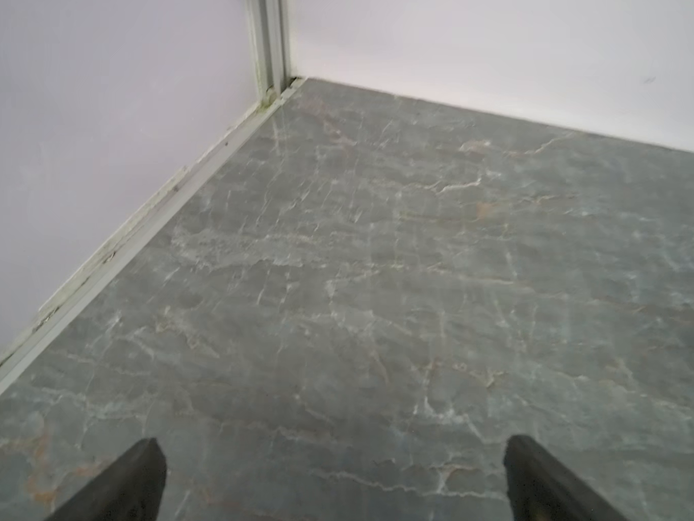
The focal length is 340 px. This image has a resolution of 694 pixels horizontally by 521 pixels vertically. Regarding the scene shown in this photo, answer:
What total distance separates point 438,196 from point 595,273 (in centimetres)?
11.8

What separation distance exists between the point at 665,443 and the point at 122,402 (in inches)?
10.61

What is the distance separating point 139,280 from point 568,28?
430mm

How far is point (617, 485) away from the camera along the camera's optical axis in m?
0.162

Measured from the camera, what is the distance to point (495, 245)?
0.838ft

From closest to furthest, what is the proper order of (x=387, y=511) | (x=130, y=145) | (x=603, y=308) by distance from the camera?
(x=387, y=511) < (x=603, y=308) < (x=130, y=145)

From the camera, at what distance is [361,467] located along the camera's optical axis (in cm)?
15.9

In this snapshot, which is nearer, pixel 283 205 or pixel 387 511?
pixel 387 511

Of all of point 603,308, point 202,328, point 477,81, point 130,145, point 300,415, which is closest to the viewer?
point 300,415

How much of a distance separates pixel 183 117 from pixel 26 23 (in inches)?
5.41

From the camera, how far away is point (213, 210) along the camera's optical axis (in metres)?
0.263

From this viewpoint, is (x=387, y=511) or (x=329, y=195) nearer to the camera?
(x=387, y=511)

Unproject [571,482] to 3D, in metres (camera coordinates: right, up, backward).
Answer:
(0.048, -0.044, -0.077)

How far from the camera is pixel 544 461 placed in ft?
0.272

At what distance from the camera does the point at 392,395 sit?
0.182 m

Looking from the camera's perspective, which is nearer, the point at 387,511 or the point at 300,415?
the point at 387,511

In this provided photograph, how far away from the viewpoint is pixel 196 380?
17.9 cm

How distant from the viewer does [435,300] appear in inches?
8.70

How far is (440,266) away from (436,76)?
261 mm

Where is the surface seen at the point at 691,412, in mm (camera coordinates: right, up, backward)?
(175, -73, -186)

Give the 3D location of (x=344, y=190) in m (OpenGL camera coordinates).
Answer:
(-0.002, 0.054, -0.287)

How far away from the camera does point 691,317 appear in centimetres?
22.5

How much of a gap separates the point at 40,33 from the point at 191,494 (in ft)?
0.872
